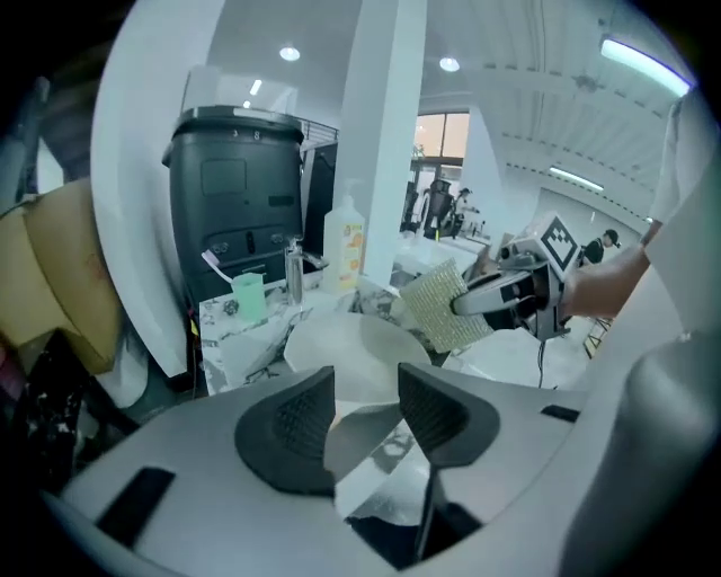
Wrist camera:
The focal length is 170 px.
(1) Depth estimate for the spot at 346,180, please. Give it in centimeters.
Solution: 39.0 centimeters
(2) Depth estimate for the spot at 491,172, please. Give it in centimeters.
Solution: 365.0 centimeters
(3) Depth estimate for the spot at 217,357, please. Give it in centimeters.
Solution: 20.3 centimeters
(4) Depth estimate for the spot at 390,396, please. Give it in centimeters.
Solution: 34.1 centimeters
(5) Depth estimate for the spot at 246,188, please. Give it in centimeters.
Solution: 50.8 centimeters
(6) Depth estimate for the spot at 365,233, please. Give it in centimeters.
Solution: 62.8 centimeters
